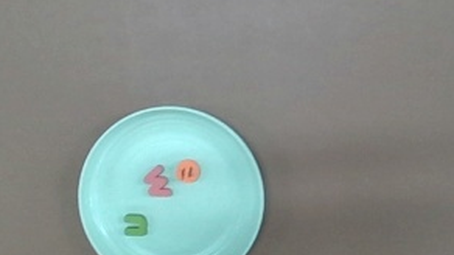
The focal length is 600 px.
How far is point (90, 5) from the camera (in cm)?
66.1
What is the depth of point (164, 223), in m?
0.66
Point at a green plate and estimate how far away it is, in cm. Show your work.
Position in the image: (171, 185)
Opposite edges: (80, 199), (263, 199)
Size in pixels = 263 − 80 = 183 px
True size ≈ 19.7 cm
Distance from the camera = focal length × true size ÷ size in pixels = 600 × 19.7 ÷ 183 = 64.6 cm
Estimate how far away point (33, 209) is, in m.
0.68
